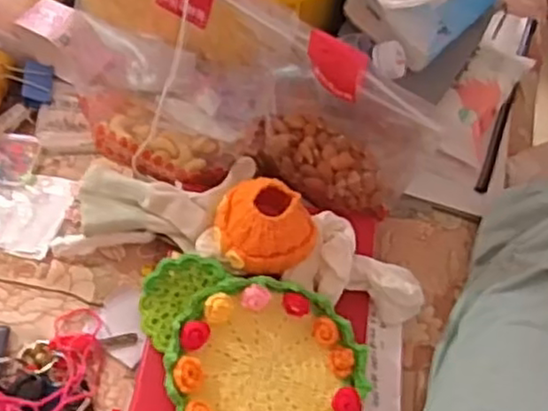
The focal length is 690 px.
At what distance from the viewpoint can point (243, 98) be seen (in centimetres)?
69.4

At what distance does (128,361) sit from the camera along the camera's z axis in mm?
554

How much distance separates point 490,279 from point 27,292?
1.300 ft

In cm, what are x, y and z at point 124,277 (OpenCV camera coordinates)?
(-12.7, 6.1, 58.5)

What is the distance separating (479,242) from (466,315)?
3.29 inches

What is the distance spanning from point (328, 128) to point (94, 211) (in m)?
0.23

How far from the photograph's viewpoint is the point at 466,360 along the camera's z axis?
56.1 centimetres

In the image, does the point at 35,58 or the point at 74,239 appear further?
the point at 35,58

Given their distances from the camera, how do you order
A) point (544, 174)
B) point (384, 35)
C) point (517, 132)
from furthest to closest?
point (517, 132), point (544, 174), point (384, 35)

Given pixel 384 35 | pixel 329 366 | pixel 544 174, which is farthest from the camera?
pixel 544 174

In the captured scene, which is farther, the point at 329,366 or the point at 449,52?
the point at 449,52

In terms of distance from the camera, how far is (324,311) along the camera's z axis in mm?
558

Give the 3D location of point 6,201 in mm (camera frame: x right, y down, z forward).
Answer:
(-239, -3, 607)

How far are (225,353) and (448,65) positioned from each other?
0.34 meters

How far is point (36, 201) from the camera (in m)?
0.61

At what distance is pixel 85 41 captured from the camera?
66.2 centimetres

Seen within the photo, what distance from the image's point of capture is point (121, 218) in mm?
577

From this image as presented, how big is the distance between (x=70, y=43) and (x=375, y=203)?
1.065ft

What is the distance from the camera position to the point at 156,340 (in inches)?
21.37

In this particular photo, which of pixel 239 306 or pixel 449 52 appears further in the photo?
pixel 449 52

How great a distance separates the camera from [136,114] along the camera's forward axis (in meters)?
0.64

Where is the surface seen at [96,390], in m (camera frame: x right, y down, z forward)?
(-0.139, 0.145, 0.539)

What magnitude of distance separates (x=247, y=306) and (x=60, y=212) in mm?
192
